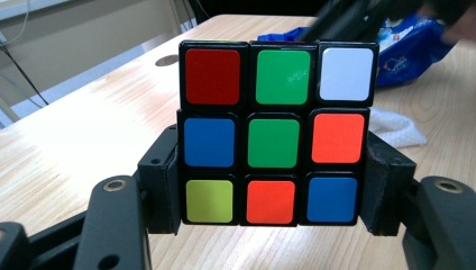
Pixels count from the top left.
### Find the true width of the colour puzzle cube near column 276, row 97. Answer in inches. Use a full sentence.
The colour puzzle cube near column 276, row 97 has a width of 2.4 in.

